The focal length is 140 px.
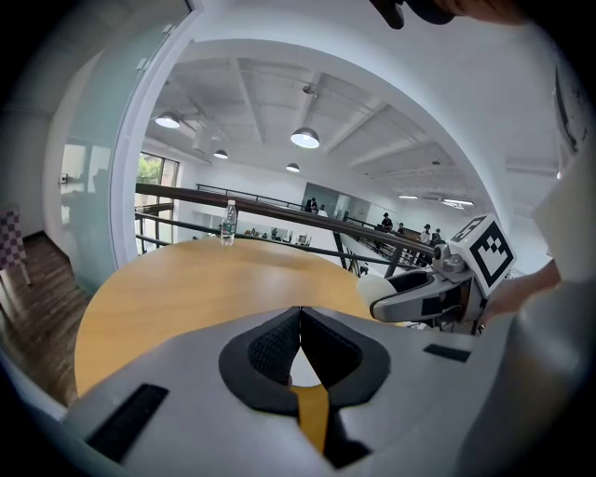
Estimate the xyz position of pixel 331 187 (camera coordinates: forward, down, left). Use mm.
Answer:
(6225, -2299, -1507)

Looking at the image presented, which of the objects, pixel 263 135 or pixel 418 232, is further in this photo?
pixel 418 232

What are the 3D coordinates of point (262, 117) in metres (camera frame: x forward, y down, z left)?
(3.734, -3.940, 1.227)

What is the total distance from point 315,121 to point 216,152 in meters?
3.908

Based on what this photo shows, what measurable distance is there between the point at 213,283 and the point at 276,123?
5.427 meters

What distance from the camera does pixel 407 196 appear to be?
606.9 centimetres

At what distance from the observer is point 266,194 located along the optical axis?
607.8 centimetres

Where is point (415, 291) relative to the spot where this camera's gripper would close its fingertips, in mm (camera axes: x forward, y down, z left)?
(13, 6, -119)

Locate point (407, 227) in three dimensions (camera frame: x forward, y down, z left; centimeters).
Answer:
(636.3, -50.0, -569.8)

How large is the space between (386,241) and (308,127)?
4890 mm

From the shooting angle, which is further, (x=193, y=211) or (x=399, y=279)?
(x=193, y=211)

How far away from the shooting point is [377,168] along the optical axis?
5.393 m

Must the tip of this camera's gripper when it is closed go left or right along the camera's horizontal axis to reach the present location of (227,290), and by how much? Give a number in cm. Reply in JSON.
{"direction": "left", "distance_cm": 21.8}

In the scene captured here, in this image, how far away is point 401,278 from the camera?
0.192 meters

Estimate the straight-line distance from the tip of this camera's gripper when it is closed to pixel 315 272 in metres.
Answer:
0.524

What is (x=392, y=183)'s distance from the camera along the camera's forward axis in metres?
6.124

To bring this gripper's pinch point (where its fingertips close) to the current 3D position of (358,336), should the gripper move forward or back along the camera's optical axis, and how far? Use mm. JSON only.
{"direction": "back", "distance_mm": 53}

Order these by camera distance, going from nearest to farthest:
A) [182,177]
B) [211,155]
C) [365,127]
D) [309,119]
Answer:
1. [365,127]
2. [309,119]
3. [182,177]
4. [211,155]

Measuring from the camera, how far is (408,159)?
377.6 centimetres

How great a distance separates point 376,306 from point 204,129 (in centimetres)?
482.8

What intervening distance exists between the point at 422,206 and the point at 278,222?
7.138 m

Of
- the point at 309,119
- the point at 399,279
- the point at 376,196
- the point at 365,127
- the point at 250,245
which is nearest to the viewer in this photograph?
the point at 399,279

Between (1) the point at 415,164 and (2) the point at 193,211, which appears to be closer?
(1) the point at 415,164

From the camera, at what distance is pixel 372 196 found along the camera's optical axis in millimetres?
6447

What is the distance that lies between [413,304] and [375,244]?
595.0 cm

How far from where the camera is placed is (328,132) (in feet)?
13.656

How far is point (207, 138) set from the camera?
309.8cm
